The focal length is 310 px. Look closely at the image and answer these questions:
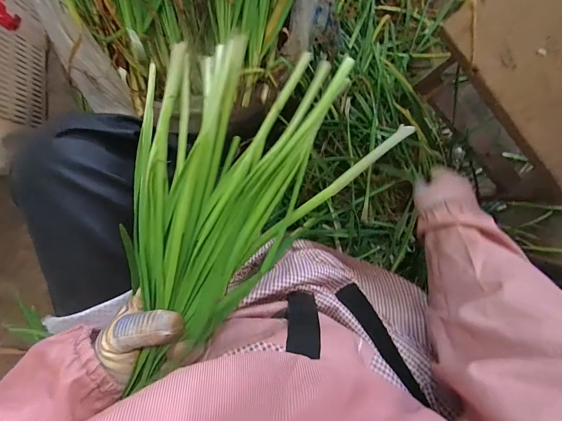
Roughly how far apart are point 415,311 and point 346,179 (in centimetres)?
26.9

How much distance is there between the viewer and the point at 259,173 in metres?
0.239

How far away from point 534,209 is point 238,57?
2.582 ft

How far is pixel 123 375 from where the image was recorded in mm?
248

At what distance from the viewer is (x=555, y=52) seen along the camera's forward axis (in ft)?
1.158

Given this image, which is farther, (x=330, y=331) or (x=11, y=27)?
(x=11, y=27)

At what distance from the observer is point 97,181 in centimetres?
27.6

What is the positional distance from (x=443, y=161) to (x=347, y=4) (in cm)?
40.2

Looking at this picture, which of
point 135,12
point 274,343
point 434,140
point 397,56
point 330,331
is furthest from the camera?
point 397,56

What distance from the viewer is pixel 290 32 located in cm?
39.7

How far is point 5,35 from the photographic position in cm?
56.5

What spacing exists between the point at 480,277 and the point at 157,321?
0.318 meters

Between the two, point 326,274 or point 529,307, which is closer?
point 529,307

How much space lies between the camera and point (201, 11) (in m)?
0.383

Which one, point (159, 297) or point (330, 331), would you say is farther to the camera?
point (330, 331)

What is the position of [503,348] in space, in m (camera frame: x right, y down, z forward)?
(0.192, 0.119, 0.268)

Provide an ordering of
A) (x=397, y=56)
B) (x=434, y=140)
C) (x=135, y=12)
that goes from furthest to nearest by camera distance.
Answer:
(x=397, y=56), (x=434, y=140), (x=135, y=12)

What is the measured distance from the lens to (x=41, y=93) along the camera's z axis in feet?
2.266

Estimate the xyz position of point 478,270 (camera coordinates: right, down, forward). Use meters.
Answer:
(0.212, 0.064, 0.332)

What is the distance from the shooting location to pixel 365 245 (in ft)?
2.052

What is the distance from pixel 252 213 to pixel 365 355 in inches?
7.89

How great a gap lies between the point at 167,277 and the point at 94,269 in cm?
8.6

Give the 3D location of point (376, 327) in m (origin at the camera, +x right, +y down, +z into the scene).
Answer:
(0.125, 0.153, 0.405)
